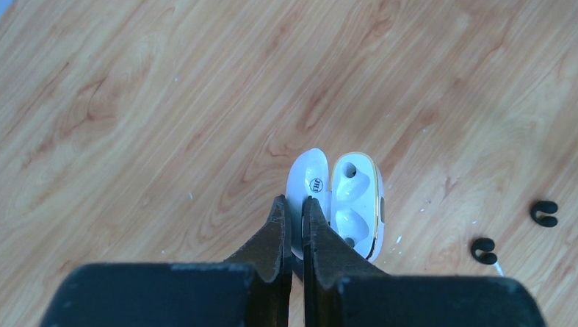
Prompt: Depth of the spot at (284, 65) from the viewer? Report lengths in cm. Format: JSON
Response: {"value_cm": 34.1}

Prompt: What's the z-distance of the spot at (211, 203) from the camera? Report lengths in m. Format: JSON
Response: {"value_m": 0.334}

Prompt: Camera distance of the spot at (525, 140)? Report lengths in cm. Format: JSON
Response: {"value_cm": 31.8}

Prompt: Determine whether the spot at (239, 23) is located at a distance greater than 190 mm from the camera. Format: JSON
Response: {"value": true}

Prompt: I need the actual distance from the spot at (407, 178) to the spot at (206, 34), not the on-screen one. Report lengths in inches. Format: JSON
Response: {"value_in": 10.4}

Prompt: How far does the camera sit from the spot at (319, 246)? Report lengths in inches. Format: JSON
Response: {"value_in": 3.5}

